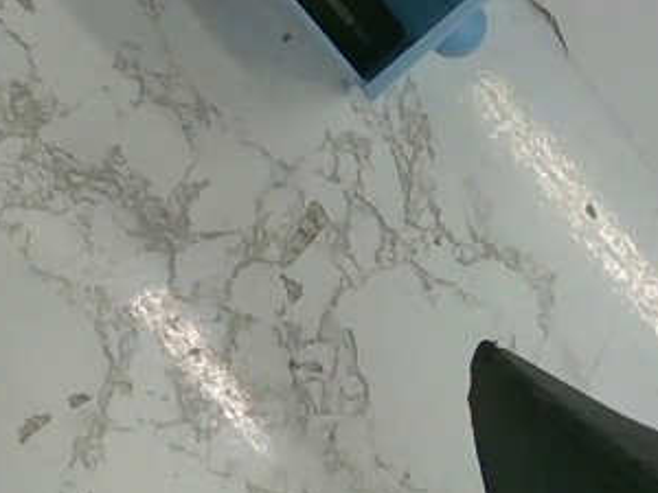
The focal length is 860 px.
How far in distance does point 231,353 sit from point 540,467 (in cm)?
21.4

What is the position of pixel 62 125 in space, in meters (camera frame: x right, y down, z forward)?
(-0.097, -0.044, 0.306)

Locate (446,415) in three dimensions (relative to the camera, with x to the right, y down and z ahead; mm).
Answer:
(44, 65, 335)

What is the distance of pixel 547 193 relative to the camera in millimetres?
326

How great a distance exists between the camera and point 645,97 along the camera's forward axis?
1.066 ft

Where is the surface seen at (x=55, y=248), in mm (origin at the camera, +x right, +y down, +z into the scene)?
(-102, 1, 311)

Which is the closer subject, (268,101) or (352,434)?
(268,101)

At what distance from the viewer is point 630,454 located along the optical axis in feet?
0.330

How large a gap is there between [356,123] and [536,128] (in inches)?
2.57

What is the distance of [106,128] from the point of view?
30.7cm

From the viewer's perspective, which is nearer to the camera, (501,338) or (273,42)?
(273,42)

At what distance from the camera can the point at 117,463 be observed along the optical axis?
32.5 centimetres

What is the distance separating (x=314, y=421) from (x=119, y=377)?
0.076m

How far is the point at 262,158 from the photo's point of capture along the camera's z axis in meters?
0.314

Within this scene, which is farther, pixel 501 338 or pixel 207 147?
pixel 501 338

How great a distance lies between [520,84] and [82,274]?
17.4 cm

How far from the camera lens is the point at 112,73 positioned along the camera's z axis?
1.001 feet

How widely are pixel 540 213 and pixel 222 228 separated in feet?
0.384

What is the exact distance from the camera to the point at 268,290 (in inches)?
12.65

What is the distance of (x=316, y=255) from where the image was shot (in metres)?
0.321

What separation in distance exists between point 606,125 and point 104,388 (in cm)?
21.0
